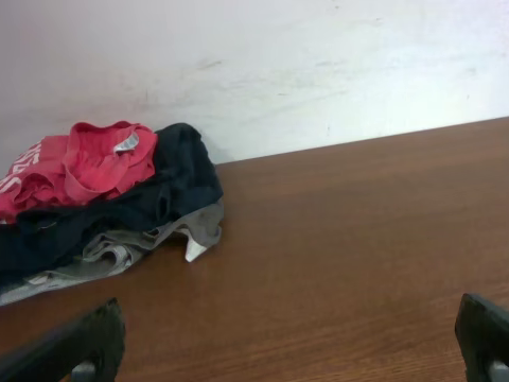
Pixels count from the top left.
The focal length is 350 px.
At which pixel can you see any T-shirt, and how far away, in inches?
(69,169), 16 inches
